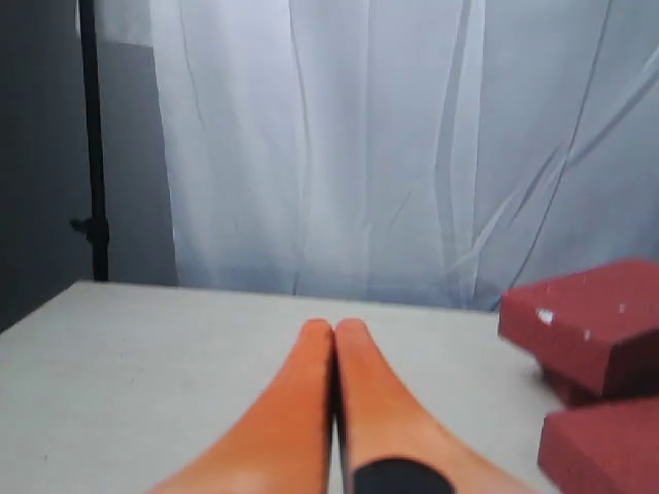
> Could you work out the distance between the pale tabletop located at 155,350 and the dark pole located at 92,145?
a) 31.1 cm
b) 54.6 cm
a
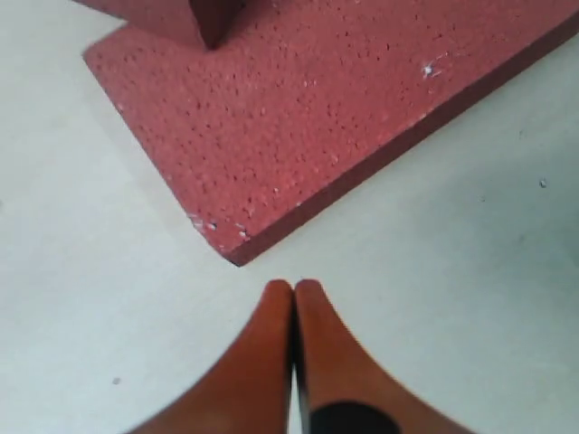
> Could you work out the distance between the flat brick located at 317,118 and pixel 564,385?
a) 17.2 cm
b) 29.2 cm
a
